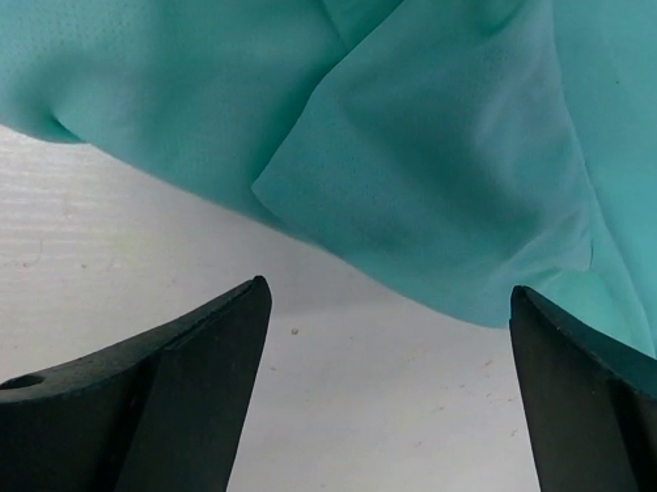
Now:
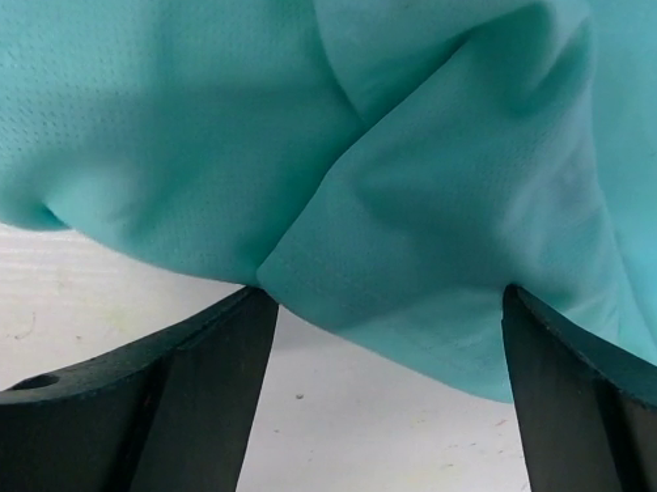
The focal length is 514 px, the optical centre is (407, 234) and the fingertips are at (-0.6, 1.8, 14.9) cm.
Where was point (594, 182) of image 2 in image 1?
[561, 101]
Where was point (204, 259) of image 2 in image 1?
[202, 171]
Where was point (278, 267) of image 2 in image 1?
[272, 179]
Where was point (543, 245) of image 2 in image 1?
[517, 159]
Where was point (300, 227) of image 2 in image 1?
[292, 140]
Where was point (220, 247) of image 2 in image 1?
[217, 160]
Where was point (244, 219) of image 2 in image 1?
[239, 132]
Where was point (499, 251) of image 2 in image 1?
[476, 160]
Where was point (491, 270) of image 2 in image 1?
[470, 179]
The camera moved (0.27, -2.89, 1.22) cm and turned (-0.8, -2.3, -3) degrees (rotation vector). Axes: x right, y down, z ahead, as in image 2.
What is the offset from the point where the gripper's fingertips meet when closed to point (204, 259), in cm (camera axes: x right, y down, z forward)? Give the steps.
Match in image 1: (202, 171)
Lens distortion: small
Without the rotation = (202, 171) rotated by (0.8, 2.3, 3) degrees = (229, 155)
Disparity in y = 155 − 259 = -104 px
Pixels from centre = 155 − 234 = -79 px
Depth = (focal length × move down − pixels from centre × move ahead) / disparity = (514 × (-2.89) − (-79) × 1.22) / (-104) = (-1485.46 − (-96.38)) / (-104) = -1389.08 / (-104) = 13.4 cm
Right of the camera = (x − centre x) × depth / focal length = (204 − 407) × 13.4 / 514 = -5.3 cm
Down from the camera = (y − centre y) × depth / focal length = (259 − 234) × 13.4 / 514 = 0.7 cm
From the fingertips = (right, down, depth) − fingertips = (-5.3, 0.7, 13.4) − (-0.6, 1.8, 14.9) = (-4.7, -1.1, -1.5) cm
Would closing now pinch that exact spot? no
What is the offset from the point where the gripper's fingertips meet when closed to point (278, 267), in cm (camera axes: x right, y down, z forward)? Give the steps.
Match in image 1: (272, 179)
Lens distortion: small
Without the rotation = (272, 179) rotated by (0.8, 2.3, 3) degrees = (297, 166)
Disparity in y = 166 − 267 = -101 px
Pixels from centre = 166 − 234 = -68 px
Depth = (focal length × move down − pixels from centre × move ahead) / disparity = (514 × (-2.89) − (-68) × 1.22) / (-101) = (-1485.46 − (-82.96)) / (-101) = -1402.5 / (-101) = 13.9 cm
Right of the camera = (x − centre x) × depth / focal length = (278 − 407) × 13.9 / 514 = -3.5 cm
Down from the camera = (y − centre y) × depth / focal length = (267 − 234) × 13.9 / 514 = 0.9 cm
From the fingertips = (right, down, depth) − fingertips = (-3.5, 0.9, 13.9) − (-0.6, 1.8, 14.9) = (-2.9, -0.9, -1.0) cm
Would closing now pinch that exact spot? maybe
